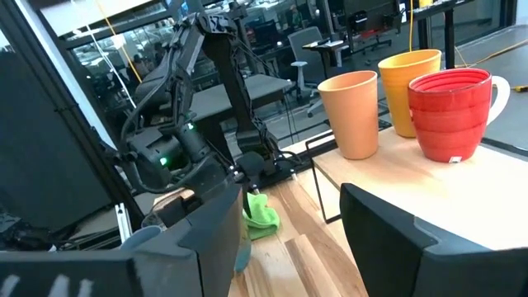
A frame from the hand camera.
[request] relative position of the red mug located at <450, 93> wrt fingertips in gripper coords
[reply] 20.0 centimeters to the right / 0.6 centimeters up / 22.1 centimeters forward
[request] relative position of the handle wrt fingertips in gripper coords
[reply] 28.6 centimeters to the right / 1.5 centimeters up / 25.8 centimeters forward
[request] relative position of the tan cup located at <349, 90> wrt fingertips in gripper coords
[reply] 9.8 centimeters to the right / 0.1 centimeters up / 27.9 centimeters forward
